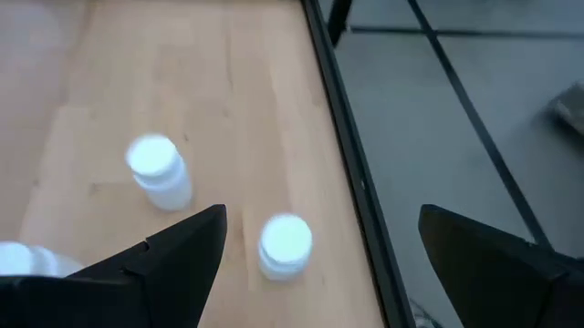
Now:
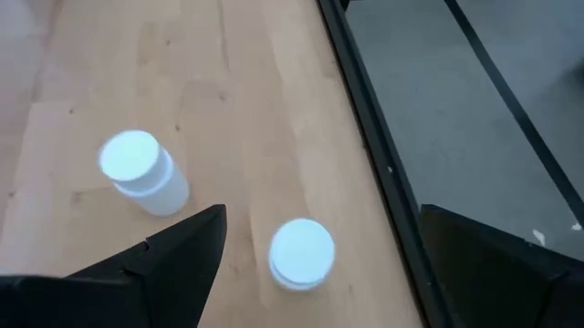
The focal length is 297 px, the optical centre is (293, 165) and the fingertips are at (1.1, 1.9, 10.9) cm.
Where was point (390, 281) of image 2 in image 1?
[356, 275]
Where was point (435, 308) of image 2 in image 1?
[391, 296]
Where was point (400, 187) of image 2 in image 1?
[369, 199]
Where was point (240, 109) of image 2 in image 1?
[240, 126]
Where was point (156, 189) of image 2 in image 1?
[169, 185]
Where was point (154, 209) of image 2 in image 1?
[163, 203]
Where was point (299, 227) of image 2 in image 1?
[285, 219]
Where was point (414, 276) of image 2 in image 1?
[376, 270]
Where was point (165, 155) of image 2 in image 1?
[178, 157]
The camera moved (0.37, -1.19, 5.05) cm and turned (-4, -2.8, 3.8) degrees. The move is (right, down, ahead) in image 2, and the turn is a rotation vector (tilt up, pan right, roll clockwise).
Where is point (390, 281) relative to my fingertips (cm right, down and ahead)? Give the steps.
In image 1: (356, 275)
Lens distortion: small
Corrected for the turn = (356, 275) rotated by (4, 2.8, -3.8) degrees = (376, 248)
Disparity in y = 248 - 281 = -33 px
Pixels from centre = 248 - 165 = 83 px
Depth = (focal length × move down - pixels from centre × move ahead) / disparity = (297 × (-1.19) - 83 × 5.05) / (-33) = (-353.43 - 419.15) / (-33) = -772.58 / (-33) = 23.4 cm
Right of the camera = (x - centre x) × depth / focal length = (390 - 293) × 23.4 / 297 = 7.6 cm
Down from the camera = (y - centre y) × depth / focal length = (281 - 165) × 23.4 / 297 = 9.1 cm
From the fingertips = (right, down, depth) - fingertips = (7.6, 9.1, 23.4) - (1.1, 1.9, 10.9) = (6.5, 7.2, 12.5) cm
Would closing now pinch that exact spot? no
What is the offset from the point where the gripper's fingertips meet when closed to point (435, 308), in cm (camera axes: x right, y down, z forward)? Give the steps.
In image 1: (391, 296)
Lens distortion: small
Corrected for the turn = (391, 296) rotated by (4, 2.8, -3.8) degrees = (412, 267)
Disparity in y = 267 - 308 = -41 px
Pixels from centre = 267 - 165 = 102 px
Depth = (focal length × move down - pixels from centre × move ahead) / disparity = (297 × (-1.19) - 102 × 5.05) / (-41) = (-353.43 - 515.1) / (-41) = -868.53 / (-41) = 21.2 cm
Right of the camera ≈ 10.3 cm
Down from the camera ≈ 10.3 cm
From the fingertips = (right, down, depth) - fingertips = (10.3, 10.3, 21.2) - (1.1, 1.9, 10.9) = (9.2, 8.4, 10.3) cm
Would closing now pinch that exact spot? no
